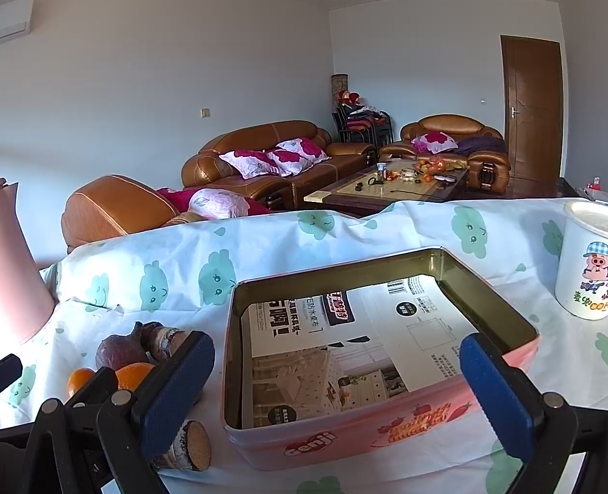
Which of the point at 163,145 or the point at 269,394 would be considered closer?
the point at 269,394

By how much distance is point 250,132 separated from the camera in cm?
287.4

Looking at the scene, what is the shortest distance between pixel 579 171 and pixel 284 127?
3723 mm

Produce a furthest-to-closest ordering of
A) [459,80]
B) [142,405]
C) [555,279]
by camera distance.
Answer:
[459,80]
[555,279]
[142,405]

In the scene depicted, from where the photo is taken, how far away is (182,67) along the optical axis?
7.463 ft

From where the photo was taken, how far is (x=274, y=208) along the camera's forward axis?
2.246 m

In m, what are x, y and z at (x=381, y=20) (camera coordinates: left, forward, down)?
(-1.058, 3.437, -3.460)

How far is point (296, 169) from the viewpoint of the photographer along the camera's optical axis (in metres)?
2.665

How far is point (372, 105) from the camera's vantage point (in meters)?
4.113

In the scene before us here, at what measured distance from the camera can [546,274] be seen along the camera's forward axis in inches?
9.95

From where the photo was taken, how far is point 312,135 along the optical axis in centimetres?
353.7

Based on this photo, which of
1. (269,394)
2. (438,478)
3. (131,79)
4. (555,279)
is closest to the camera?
(438,478)

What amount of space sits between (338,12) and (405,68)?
151.0 cm

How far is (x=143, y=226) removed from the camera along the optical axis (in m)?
1.066

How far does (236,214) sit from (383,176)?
104.6cm

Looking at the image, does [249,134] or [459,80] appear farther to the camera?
[459,80]

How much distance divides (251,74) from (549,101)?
3.972 metres

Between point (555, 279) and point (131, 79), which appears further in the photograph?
point (131, 79)

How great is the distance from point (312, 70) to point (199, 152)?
90.52 inches

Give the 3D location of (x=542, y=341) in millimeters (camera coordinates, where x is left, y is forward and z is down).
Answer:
(-200, 183, 81)

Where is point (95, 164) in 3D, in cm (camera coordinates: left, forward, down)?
(167.0, 187.0, -64.0)

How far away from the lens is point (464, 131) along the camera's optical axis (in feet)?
10.575

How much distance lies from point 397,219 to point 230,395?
9.62 inches
